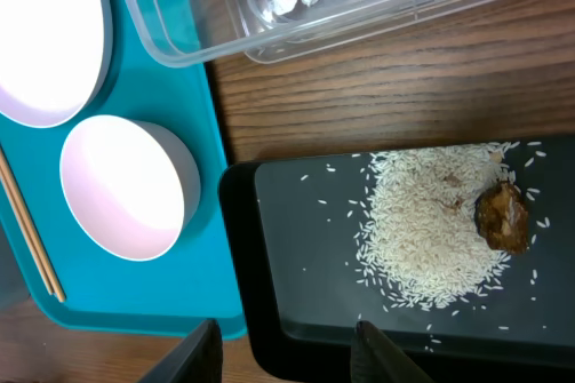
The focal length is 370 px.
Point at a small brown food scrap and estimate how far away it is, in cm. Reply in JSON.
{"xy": [502, 215], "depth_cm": 22.7}
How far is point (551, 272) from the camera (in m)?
0.247
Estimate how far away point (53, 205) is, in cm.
39.6
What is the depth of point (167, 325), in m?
0.381
